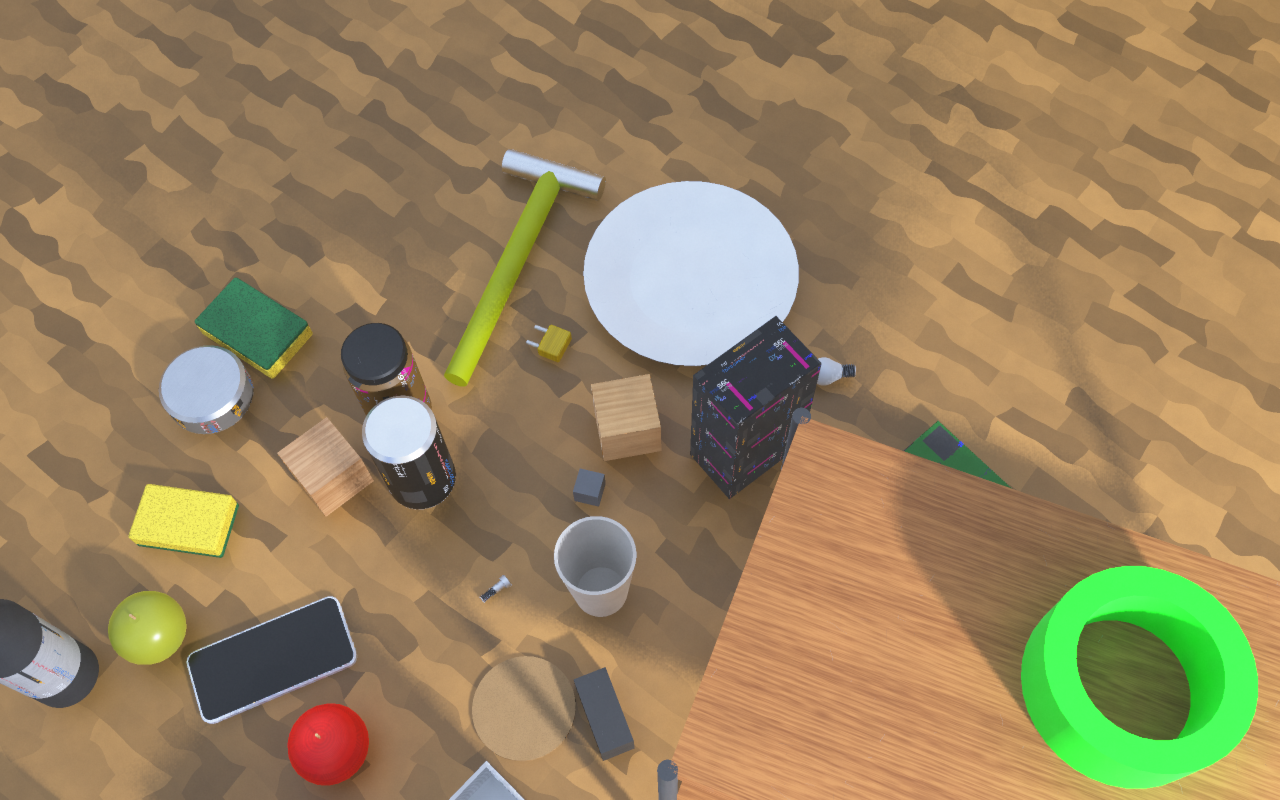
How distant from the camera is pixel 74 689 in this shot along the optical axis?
1.114 meters

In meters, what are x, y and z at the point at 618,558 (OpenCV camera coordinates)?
(-0.019, 0.144, 1.142)

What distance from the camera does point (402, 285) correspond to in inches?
51.83

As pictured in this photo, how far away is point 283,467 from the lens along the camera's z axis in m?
1.230

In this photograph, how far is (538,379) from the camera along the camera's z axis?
1.266 m

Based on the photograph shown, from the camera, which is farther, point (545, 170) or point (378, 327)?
point (545, 170)

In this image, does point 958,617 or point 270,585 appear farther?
point 270,585

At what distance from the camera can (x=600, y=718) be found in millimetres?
1083

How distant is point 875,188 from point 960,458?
32.9cm

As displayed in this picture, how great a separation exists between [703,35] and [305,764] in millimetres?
900

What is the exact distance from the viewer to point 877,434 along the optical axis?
123.2 cm

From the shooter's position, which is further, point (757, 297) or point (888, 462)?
point (757, 297)

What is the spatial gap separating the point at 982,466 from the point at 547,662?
1.466 feet

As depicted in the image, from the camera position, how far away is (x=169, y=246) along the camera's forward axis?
134.3 centimetres

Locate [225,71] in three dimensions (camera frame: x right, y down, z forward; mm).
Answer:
(-475, -377, 1445)

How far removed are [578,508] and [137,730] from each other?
17.37 inches

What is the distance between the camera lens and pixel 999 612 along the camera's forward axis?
0.718 meters

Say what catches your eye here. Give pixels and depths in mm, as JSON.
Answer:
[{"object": "box", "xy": [750, 405], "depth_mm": 1056}, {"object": "cup", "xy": [596, 563], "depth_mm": 1167}]
